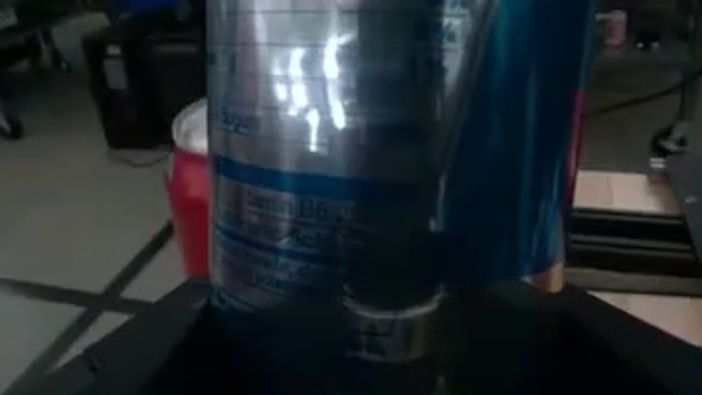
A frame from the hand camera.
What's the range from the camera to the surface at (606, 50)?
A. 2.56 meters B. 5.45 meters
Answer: A. 2.56 meters
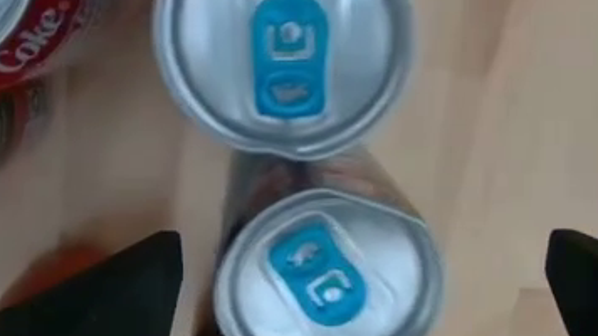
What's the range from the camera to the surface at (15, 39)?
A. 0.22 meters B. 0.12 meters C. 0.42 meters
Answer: B. 0.12 meters
